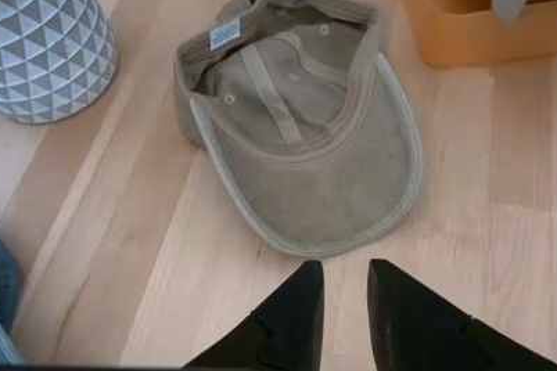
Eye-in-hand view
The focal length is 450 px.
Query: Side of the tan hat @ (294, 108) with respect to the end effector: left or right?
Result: Left.
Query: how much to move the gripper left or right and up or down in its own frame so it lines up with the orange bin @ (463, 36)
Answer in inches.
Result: Right by 5.1 inches / up by 2.4 inches.
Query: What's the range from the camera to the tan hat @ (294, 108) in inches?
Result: Approx. 14.7 inches.
